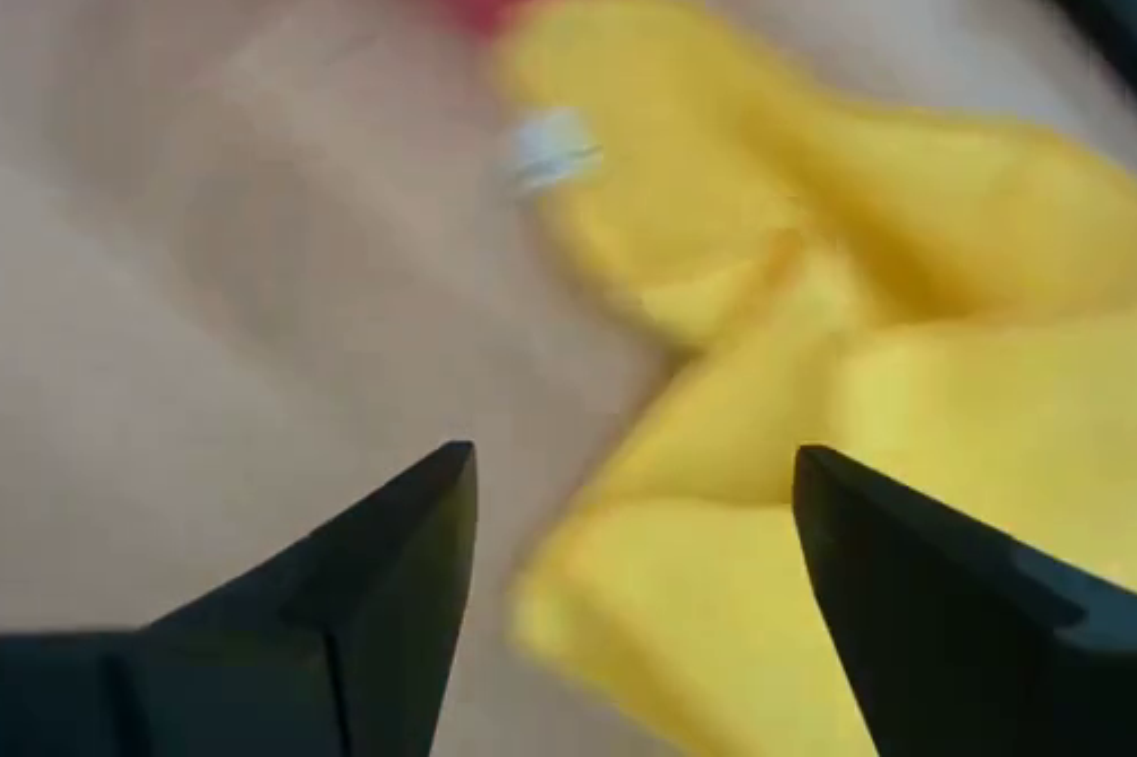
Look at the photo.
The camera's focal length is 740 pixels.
> To drag the white care tag at (554, 148) across to the yellow towel at (948, 306), does it go up or down in the image?
(A) up
(B) down
(B)
> In the wrist camera image, does the yellow towel at (948, 306) need to be moved right or left to be at the white care tag at (554, 148)?
(A) right
(B) left
(B)
> Is the white care tag at (554, 148) too wide for the fingers, given they open to 1 centimeter?
(A) Yes
(B) No
(A)
